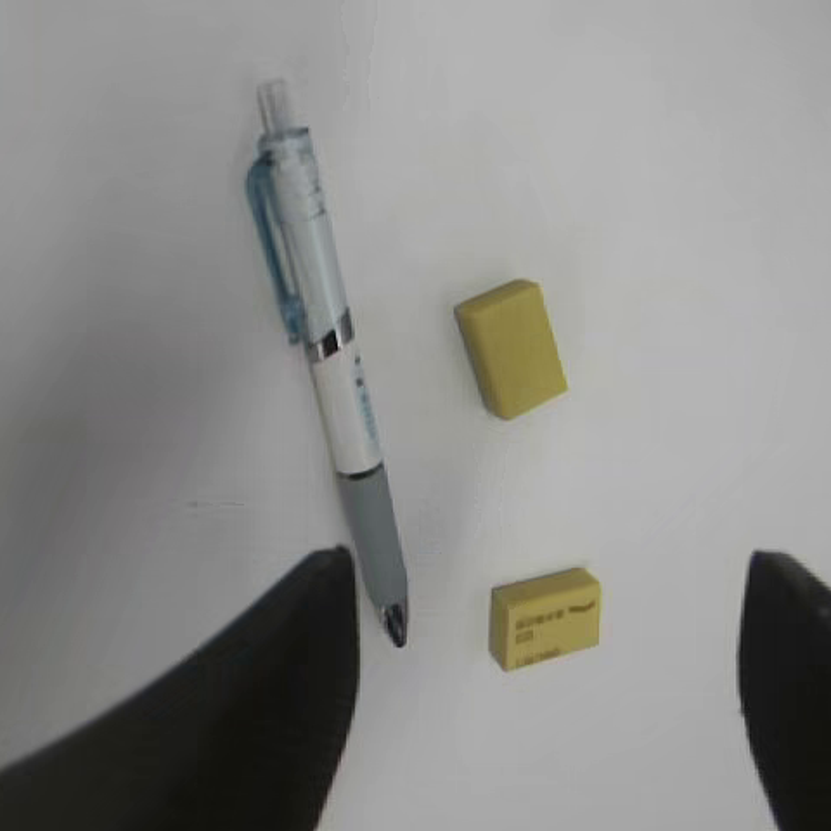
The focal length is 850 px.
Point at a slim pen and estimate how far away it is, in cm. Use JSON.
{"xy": [331, 381], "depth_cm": 20.5}
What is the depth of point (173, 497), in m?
0.20
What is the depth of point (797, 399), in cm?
29.5
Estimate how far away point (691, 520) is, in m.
0.28
